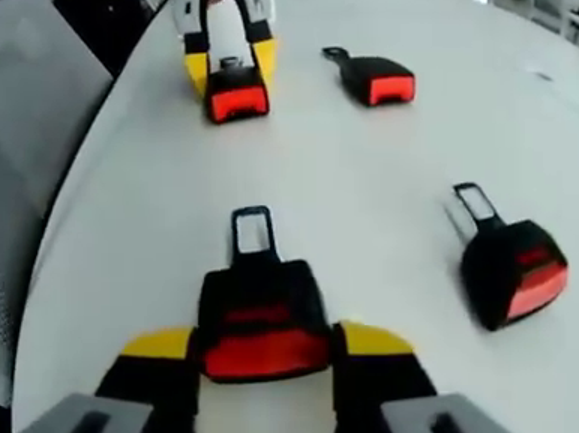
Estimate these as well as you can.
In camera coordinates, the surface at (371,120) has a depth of 245 mm.
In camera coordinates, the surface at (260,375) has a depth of 106 mm.
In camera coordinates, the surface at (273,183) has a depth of 199 mm.
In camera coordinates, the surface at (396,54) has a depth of 354 mm.
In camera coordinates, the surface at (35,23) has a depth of 233 mm.
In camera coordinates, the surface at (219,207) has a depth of 187 mm.
